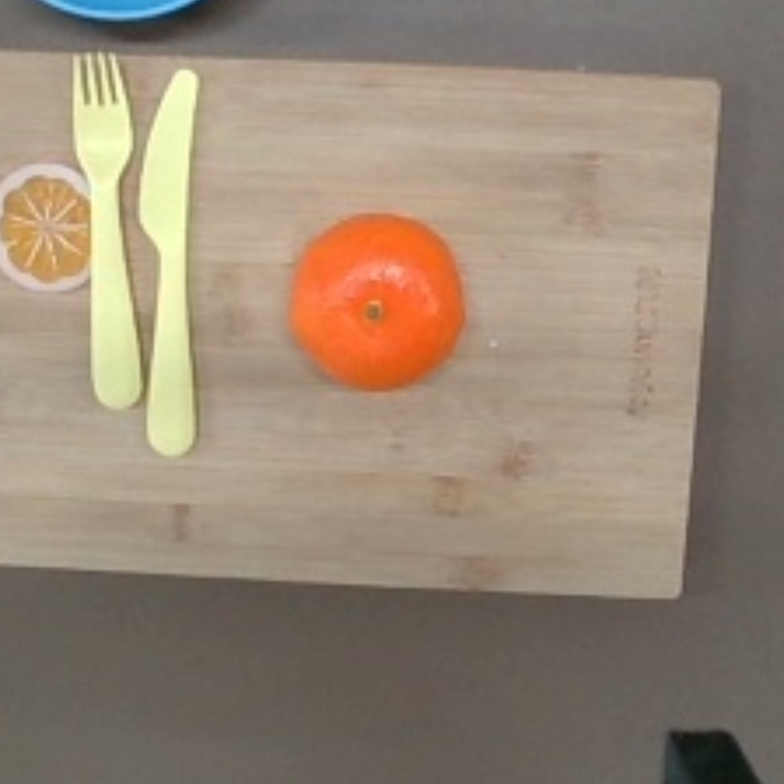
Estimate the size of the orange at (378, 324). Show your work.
Actual size: about 7.3 cm
Edges: (378, 215), (378, 390)
Apparent size = 390 - 215 = 175 px
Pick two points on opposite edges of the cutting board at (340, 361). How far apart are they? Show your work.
Actual size: about 23.6 cm
Edges: (330, 580), (355, 66)
Apparent size = sqrt((355 - 330)^2 + (580 - 66)^2) = 515 px
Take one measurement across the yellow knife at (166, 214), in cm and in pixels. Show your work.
Actual size: about 16.7 cm
Edges: (164, 453), (168, 82)
Apparent size = sqrt((168 - 164)^2 + (453 - 82)^2) = 371 px
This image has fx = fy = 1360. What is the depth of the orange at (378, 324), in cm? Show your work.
Distance = focal length * actual size / apparent size = 1360 * 7.3 / 175 = 56.7 cm
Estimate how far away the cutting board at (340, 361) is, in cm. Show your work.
Distance = focal length * actual size / apparent size = 1360 * 23.6 / 515 = 62.3 cm
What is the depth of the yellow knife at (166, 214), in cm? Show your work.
Distance = focal length * actual size / apparent size = 1360 * 16.7 / 371 = 61.2 cm
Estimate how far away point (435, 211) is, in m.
0.602
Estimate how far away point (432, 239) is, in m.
0.587
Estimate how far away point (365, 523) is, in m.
0.624
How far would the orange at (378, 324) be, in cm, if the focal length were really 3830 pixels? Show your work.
Distance = focal length * actual size / apparent size = 3830 * 7.3 / 175 = 159.8 cm
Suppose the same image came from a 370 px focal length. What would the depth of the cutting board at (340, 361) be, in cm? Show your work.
Distance = focal length * actual size / apparent size = 370 * 23.6 / 515 = 17.0 cm
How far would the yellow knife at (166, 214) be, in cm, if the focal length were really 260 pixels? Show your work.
Distance = focal length * actual size / apparent size = 260 * 16.7 / 371 = 11.7 cm
